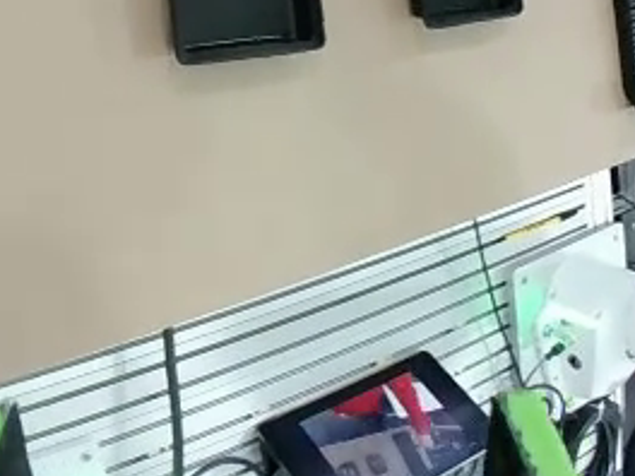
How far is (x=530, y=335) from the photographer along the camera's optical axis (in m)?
1.13

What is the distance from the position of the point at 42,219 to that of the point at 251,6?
242 mm

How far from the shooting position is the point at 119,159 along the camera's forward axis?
2.144 feet

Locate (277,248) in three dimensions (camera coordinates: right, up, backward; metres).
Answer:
(-0.034, -0.010, -0.762)

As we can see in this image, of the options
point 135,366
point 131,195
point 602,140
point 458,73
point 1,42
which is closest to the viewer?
point 1,42

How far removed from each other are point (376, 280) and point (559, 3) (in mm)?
389

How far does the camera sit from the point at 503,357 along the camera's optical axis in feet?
3.72

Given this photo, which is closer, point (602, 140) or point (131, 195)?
point (131, 195)

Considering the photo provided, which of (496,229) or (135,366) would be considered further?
(496,229)

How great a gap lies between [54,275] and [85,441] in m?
0.22

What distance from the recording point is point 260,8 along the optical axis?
2.271 ft

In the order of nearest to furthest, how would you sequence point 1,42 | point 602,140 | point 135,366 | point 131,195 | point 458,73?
point 1,42 < point 131,195 < point 135,366 < point 458,73 < point 602,140

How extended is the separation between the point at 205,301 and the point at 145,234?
0.08m

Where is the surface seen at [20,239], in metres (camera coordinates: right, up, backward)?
(-0.215, -0.003, -0.608)

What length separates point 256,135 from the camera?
73.5 centimetres

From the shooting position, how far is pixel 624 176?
7.616 feet

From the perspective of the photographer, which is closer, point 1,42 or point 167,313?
point 1,42

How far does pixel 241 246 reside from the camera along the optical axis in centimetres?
73.6

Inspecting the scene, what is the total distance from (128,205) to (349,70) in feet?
0.85

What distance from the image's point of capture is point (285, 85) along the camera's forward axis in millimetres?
750

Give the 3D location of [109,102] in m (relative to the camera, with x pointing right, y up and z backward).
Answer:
(-0.158, 0.102, -0.642)

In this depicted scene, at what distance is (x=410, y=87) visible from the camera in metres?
0.85

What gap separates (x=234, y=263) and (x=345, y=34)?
23.6 cm
